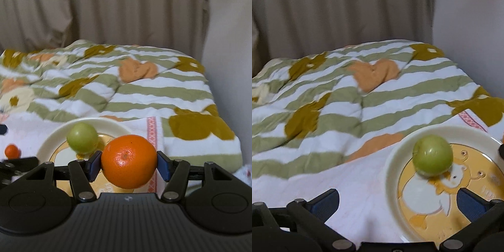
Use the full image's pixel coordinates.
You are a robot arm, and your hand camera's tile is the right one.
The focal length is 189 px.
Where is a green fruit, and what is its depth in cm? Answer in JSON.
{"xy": [433, 155], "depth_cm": 23.0}
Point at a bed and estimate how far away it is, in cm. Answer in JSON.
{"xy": [352, 186], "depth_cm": 25.7}
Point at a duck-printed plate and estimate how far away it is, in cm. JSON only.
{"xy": [394, 163], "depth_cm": 24.7}
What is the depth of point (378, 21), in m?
1.075
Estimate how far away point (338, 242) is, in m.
0.062
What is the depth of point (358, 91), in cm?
66.5
